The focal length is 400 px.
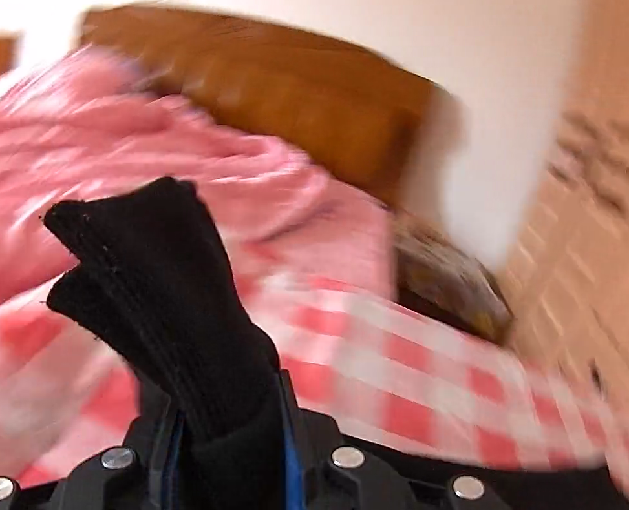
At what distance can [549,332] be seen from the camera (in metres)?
1.215

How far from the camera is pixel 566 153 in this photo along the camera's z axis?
1.419 meters

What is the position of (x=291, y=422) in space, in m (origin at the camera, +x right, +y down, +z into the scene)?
(-0.005, 0.041, 0.092)

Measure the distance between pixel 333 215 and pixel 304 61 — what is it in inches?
30.02

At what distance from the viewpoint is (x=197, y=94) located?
5.134 feet

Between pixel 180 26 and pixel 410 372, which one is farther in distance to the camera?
pixel 180 26

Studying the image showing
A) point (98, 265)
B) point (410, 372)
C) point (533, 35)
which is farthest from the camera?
point (533, 35)

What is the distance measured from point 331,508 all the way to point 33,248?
481 millimetres

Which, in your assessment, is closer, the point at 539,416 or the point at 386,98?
the point at 539,416

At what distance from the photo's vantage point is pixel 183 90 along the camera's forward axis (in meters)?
1.566

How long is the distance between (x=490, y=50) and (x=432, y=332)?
61.16 inches

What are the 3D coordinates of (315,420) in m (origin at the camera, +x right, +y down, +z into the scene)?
(0.001, 0.042, 0.096)

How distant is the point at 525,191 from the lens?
1.681 metres

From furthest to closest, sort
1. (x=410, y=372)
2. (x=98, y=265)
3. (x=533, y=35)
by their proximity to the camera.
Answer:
(x=533, y=35), (x=410, y=372), (x=98, y=265)

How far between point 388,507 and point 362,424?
28.6 cm

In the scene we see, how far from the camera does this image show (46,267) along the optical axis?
40.2 cm

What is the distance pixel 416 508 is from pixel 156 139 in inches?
46.62

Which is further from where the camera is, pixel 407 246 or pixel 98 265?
pixel 407 246

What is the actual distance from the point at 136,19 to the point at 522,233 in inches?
80.95

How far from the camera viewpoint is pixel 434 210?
5.838 feet

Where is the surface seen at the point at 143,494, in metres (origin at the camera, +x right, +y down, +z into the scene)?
(-0.033, 0.049, 0.065)

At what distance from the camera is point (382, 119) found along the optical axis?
154.0 cm

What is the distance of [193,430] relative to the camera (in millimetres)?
87
